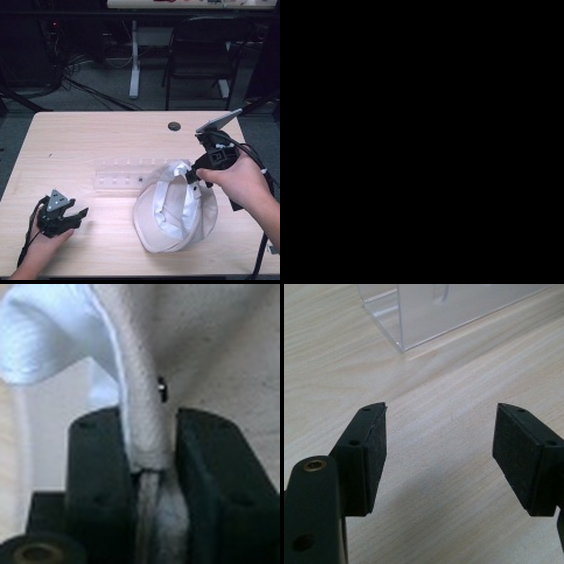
distance camera to pixel [213, 483] - 8.6 cm
pixel [103, 480] vs pixel [275, 370] farther - pixel [275, 370]
sensor-to-pixel [216, 375] distance - 14.8 cm
range to pixel [159, 559] - 9.4 cm
pixel [227, 356] z-depth - 14.8 cm
camera-to-pixel [145, 319] distance - 10.9 cm
